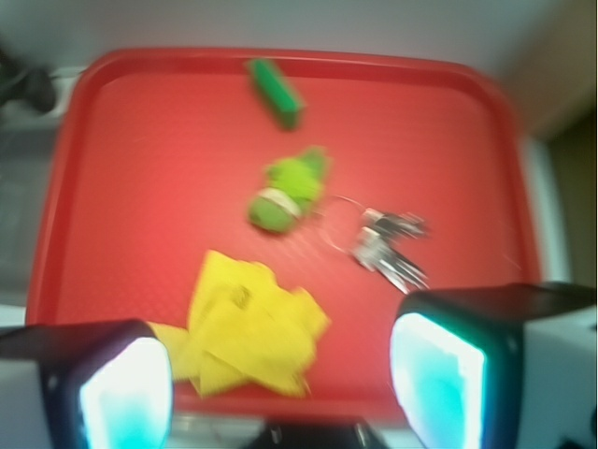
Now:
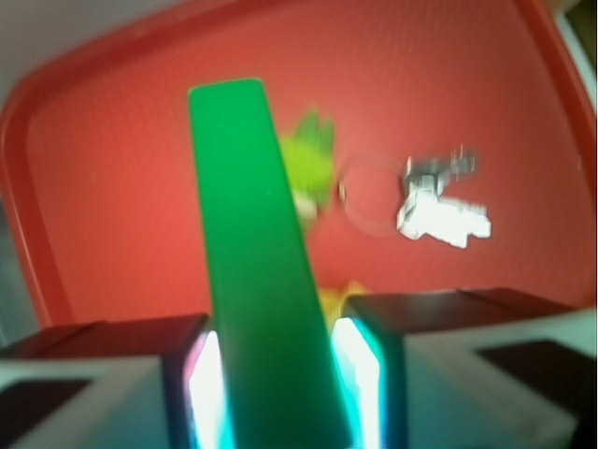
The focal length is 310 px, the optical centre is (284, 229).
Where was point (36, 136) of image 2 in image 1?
[104, 95]
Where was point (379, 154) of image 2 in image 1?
[358, 200]
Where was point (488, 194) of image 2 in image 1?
[433, 256]
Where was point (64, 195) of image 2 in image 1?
[106, 144]
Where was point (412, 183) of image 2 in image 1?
[377, 229]
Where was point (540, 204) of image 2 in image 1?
[474, 279]
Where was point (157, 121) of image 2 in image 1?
[203, 119]
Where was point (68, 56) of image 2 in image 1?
[156, 50]
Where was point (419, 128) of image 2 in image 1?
[393, 191]
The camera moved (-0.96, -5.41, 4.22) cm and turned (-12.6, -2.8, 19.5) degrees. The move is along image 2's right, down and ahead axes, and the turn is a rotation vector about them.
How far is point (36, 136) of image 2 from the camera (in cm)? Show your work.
Same point in image 1: (104, 95)
Lens distortion: too large to triangulate
Estimated depth ~ 23.0 cm
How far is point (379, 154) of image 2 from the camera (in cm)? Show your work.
Same point in image 1: (358, 200)
Lens distortion: small
Without the rotation = (358, 200) rotated by (12.6, 2.8, -19.5) degrees = (352, 101)
Disparity in y = 101 - 154 = -53 px
Pixels from centre = 101 - 229 = -128 px
Depth = (focal length * move down - pixels from centre * move ahead) / disparity = (310 * (-5.41) - (-128) * 4.22) / (-53) = (-1677.1 - (-540.16)) / (-53) = -1136.94 / (-53) = 21.5 cm
